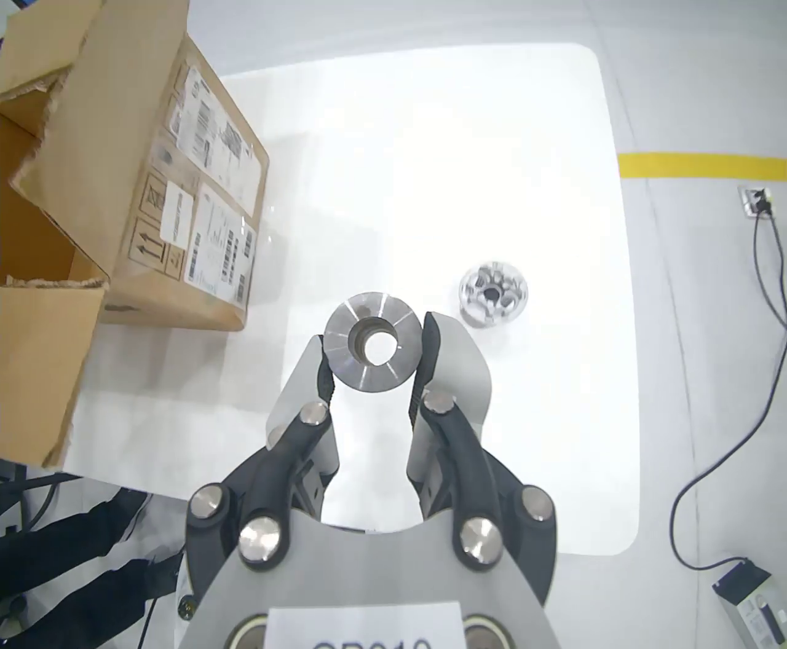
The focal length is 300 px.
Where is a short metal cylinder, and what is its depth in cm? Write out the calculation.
Position in the image: (361, 316)
Opposite edges: (372, 292), (372, 392)
Span in pixels = 392 − 292 = 100 px
True span ≈ 3.7 cm
Depth = focal length × true span / span in pixels = 300 × 3.7 / 100 = 11.1 cm
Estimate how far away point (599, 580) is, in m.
0.691
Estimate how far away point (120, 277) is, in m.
0.204
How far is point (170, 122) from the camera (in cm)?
23.5
